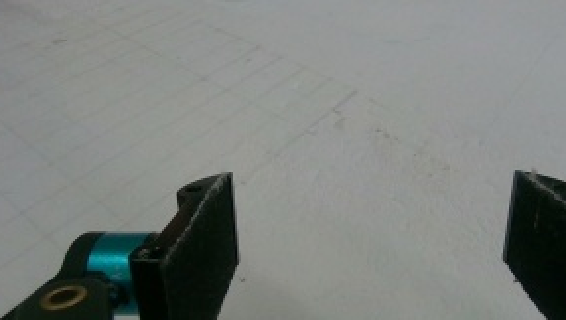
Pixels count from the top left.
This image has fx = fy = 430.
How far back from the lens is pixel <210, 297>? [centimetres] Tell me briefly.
Estimated at 8.5 cm.
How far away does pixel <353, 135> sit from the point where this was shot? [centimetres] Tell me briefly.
22.3 cm or so.
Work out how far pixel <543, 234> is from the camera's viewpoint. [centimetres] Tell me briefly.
8.0 cm.
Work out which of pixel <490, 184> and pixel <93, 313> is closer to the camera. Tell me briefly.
Pixel <93, 313>, by the look of it.
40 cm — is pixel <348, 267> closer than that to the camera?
Yes.
